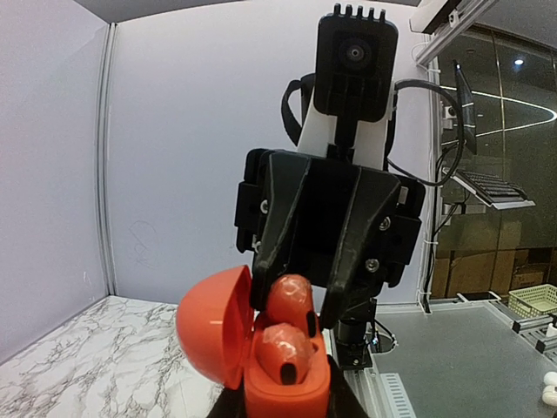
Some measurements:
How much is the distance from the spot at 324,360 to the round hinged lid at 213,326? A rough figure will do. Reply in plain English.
The distance from the spot at 324,360 to the round hinged lid at 213,326 is 0.03 metres.
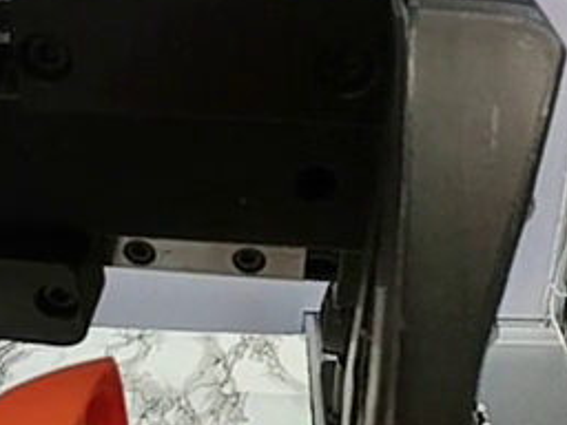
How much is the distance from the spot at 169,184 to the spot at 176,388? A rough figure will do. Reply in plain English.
The distance from the spot at 169,184 to the spot at 176,388 is 0.57 metres.
